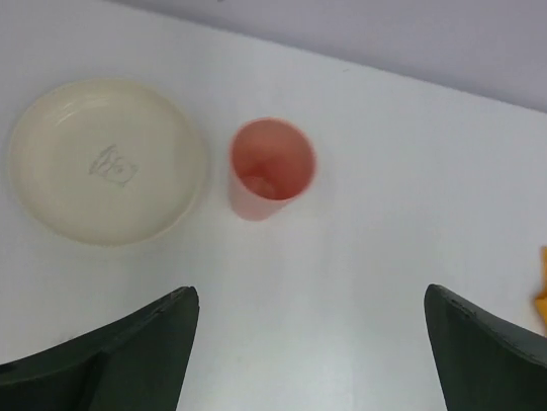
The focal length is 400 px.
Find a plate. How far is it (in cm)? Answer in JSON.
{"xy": [107, 161], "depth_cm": 44.8}
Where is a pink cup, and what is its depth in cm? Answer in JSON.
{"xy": [272, 154], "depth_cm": 42.8}
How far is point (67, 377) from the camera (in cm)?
7.1
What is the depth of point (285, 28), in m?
0.545
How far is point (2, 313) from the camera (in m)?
0.395
